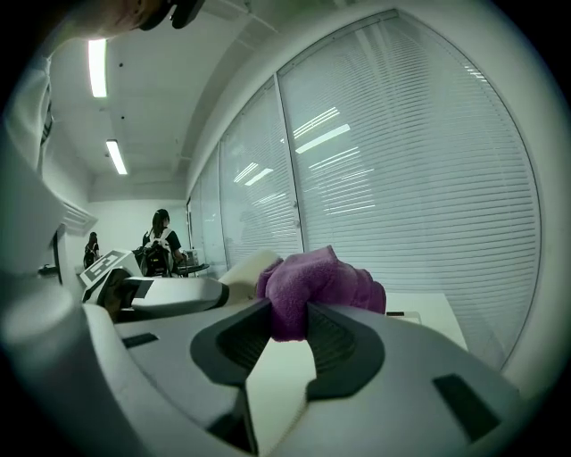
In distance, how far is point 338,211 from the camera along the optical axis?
0.586 m

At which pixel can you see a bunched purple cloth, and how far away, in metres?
[319, 282], 0.098 metres

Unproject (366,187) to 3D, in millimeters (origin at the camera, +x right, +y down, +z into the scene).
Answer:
(327, -175, 491)

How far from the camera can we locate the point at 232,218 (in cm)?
130.2

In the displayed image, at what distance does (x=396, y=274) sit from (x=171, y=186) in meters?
5.326

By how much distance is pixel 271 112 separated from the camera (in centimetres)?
82.8

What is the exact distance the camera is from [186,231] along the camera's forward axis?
12.256 ft

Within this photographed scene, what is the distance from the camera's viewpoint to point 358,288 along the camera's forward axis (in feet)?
0.344

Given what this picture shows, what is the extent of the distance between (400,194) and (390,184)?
2.07 inches

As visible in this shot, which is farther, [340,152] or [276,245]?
[276,245]

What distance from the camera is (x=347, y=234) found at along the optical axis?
565 mm

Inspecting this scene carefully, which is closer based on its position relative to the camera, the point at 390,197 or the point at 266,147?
the point at 390,197

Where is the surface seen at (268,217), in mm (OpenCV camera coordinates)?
(-124, -91, 909)

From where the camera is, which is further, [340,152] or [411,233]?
[340,152]

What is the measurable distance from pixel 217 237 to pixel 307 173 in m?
1.468

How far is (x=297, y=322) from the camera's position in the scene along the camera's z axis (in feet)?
0.299

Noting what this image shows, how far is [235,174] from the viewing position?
122.6 cm

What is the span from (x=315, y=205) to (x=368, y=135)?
0.407 meters
